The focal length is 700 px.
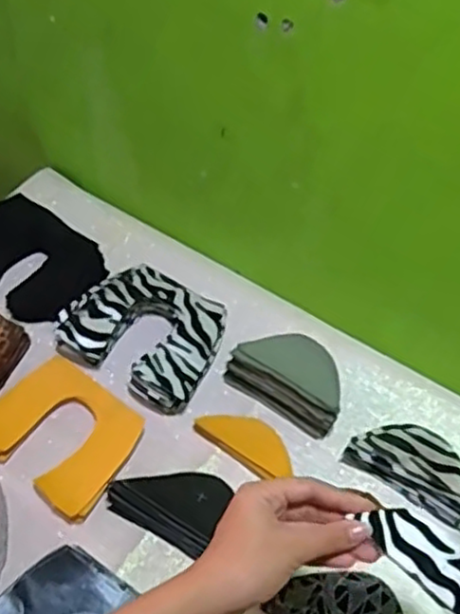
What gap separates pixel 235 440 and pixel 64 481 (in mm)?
176

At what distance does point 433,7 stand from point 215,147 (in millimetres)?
255

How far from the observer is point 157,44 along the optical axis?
742 millimetres

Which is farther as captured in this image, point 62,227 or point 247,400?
point 62,227

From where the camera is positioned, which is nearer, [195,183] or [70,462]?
[70,462]

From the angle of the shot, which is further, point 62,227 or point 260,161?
point 62,227

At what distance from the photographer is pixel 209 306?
0.751 m

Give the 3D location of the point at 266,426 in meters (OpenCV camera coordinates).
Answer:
(0.036, 0.123, 0.710)

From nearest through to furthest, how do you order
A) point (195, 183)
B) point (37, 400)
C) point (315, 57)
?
point (315, 57), point (37, 400), point (195, 183)

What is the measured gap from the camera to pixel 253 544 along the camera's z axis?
1.379ft

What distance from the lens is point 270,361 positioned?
2.260ft

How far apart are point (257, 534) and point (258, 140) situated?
16.29 inches

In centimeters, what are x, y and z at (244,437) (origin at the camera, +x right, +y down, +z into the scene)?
(1.4, 13.2, 69.9)

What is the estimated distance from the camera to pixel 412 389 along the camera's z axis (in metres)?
0.769

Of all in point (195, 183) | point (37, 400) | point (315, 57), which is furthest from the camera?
point (195, 183)

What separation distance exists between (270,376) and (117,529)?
20.9cm

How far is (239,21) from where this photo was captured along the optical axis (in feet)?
2.145

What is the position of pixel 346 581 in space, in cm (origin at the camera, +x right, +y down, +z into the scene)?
(10.1, 23.8, 59.4)

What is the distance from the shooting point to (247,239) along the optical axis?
0.808 m

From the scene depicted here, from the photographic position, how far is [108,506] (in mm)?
640

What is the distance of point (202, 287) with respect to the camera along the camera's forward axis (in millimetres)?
843

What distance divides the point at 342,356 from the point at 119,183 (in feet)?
1.141

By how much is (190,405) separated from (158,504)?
4.74 inches
